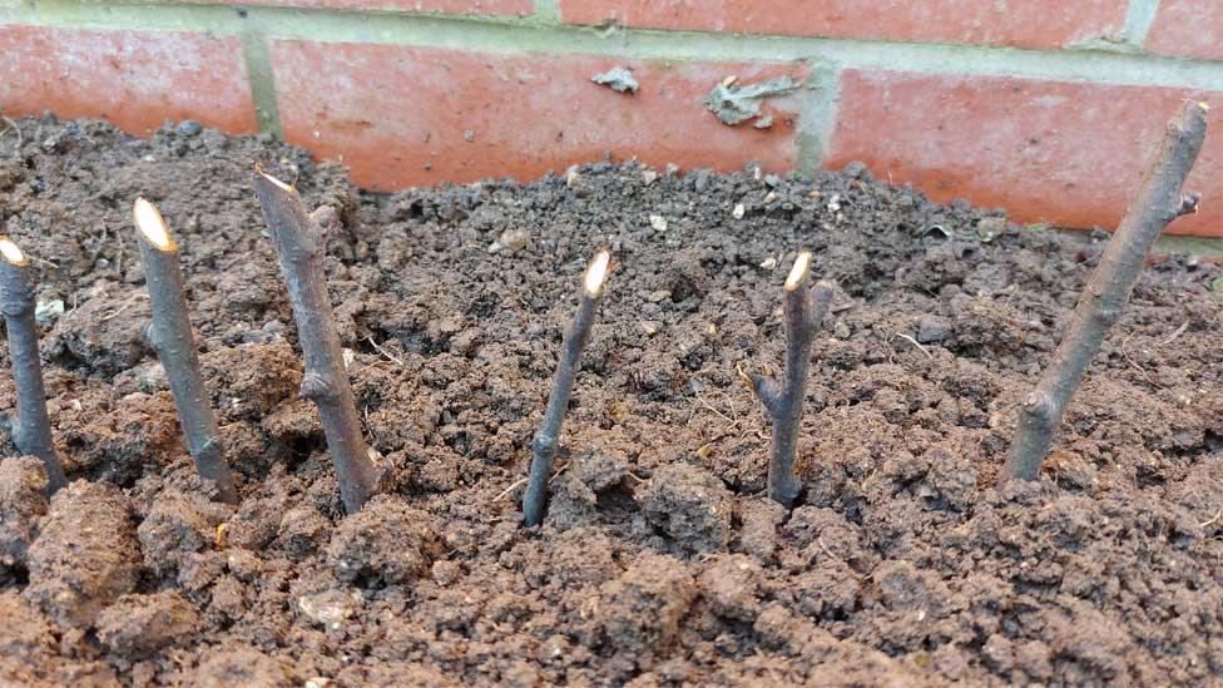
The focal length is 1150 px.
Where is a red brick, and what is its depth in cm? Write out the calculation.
Position in the image: (509, 112)
Opposite edges: (280, 104), (791, 123)
Size in pixels = √((791 − 280)² + (123 − 104)²) = 511 px
True size ≈ 21.0 cm
Depth = focal length × true size / size in pixels = 1150 × 21.0 / 511 = 47.3 cm
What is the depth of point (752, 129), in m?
0.47
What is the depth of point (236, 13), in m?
0.47
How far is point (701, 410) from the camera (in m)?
0.37
